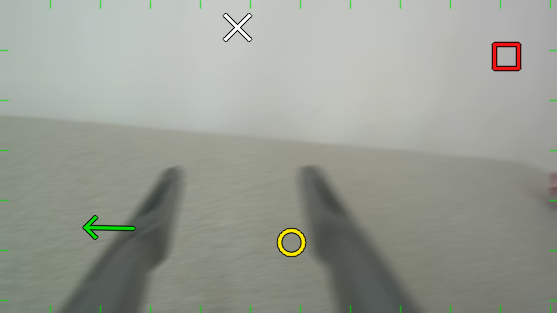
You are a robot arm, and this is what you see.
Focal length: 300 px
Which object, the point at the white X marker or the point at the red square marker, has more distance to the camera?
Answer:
point at the red square marker
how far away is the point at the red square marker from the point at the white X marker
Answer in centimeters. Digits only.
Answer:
55.5
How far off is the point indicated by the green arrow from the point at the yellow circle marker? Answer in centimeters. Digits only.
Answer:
15.3
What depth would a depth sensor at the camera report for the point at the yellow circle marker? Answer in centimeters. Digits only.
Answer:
22.9
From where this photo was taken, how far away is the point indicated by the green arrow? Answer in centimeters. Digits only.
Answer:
19.1
